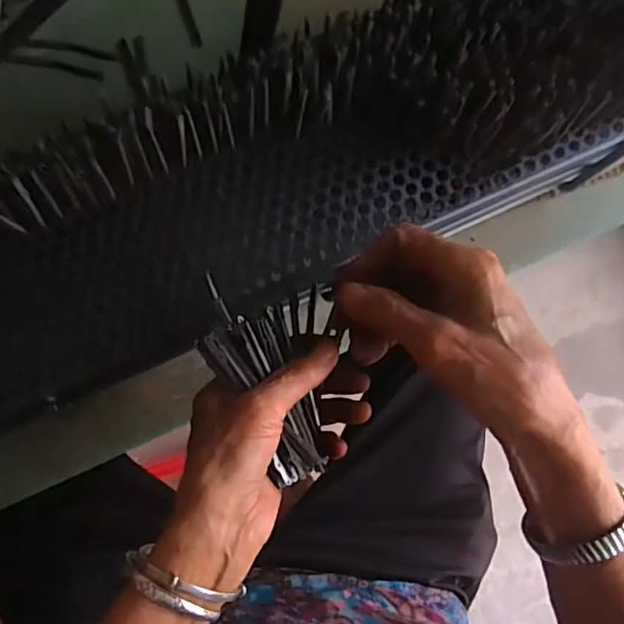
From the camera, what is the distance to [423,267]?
31.6cm

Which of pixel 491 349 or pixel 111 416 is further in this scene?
pixel 111 416

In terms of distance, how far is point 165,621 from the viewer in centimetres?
25.5

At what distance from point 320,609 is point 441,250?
26.0 cm

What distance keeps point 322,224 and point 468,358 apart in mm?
143

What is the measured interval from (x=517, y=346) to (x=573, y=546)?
0.127 metres

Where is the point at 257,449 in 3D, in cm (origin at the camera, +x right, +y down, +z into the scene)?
(-2.9, 7.3, 28.3)

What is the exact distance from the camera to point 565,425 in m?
0.290

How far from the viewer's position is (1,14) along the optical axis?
44.6 centimetres

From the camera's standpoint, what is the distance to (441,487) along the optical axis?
0.512m

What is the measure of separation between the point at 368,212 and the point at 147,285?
0.150 meters

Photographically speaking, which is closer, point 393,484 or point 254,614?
point 254,614

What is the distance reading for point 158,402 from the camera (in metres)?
0.423

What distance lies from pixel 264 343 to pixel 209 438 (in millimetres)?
64

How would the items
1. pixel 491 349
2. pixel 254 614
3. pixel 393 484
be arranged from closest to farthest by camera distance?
pixel 491 349 < pixel 254 614 < pixel 393 484

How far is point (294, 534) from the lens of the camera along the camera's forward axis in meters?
0.492

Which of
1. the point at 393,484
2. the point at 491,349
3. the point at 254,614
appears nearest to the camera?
the point at 491,349

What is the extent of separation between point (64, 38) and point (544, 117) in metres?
0.339

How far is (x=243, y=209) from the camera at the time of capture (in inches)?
14.79

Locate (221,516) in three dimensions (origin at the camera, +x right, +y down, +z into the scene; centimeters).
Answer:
(-4.5, 10.3, 26.5)

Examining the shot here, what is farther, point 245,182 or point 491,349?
point 245,182

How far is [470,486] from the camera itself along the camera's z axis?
19.99 inches

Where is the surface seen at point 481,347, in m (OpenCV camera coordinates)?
(0.082, 0.021, 0.291)
